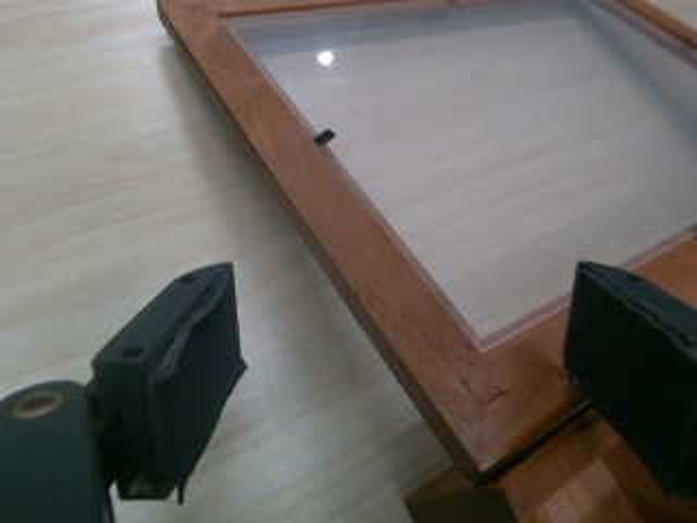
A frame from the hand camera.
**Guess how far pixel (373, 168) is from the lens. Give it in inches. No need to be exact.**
7 inches.

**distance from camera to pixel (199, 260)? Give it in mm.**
149 millimeters.

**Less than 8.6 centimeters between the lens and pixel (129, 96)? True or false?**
False.

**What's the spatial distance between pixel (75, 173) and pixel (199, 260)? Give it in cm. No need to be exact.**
5 centimeters.

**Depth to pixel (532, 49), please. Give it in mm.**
257 millimeters.

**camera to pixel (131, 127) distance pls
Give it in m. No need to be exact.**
0.17 meters.

